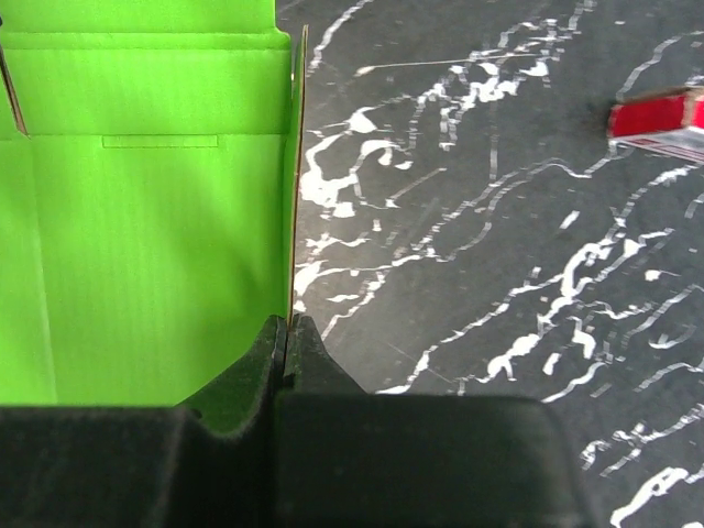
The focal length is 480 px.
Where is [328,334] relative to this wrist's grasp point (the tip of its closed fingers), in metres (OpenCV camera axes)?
(0.010, 0.010, 0.050)

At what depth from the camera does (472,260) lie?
21.3 centimetres

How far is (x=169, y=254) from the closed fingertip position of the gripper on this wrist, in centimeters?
4.5

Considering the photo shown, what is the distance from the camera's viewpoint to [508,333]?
226mm

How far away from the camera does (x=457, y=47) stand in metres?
0.19

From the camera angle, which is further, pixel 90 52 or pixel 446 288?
pixel 446 288

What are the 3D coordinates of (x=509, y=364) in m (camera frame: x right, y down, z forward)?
(0.074, 0.047, 0.230)

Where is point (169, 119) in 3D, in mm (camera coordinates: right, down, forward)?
(-56, -44, 141)

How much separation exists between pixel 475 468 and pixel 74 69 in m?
0.15

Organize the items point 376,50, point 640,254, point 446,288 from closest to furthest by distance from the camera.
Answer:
point 376,50
point 446,288
point 640,254

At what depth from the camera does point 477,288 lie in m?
0.22

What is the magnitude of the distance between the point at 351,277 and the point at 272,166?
0.06 meters

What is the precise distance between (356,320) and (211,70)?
0.11 m

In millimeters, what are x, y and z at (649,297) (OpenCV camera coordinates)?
(148, 17, 248)

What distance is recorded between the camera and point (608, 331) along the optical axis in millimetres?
244

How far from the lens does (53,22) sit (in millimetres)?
127

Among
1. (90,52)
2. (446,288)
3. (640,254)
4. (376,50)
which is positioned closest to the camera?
(90,52)

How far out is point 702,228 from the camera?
25.1cm

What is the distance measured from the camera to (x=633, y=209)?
23.5cm

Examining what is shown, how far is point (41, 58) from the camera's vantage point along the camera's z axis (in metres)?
0.13

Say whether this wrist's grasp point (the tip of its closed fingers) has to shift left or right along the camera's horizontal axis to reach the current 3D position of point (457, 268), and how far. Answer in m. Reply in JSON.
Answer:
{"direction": "right", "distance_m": 0.065}

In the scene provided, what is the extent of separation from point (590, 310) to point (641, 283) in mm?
32

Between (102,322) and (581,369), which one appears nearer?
(102,322)

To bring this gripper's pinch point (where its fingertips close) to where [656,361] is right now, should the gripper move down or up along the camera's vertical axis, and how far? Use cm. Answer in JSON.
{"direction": "down", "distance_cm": 3.2}

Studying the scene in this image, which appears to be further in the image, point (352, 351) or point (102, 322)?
point (352, 351)

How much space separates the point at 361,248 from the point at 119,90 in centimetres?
10.4

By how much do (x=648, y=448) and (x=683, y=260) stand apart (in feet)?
0.34
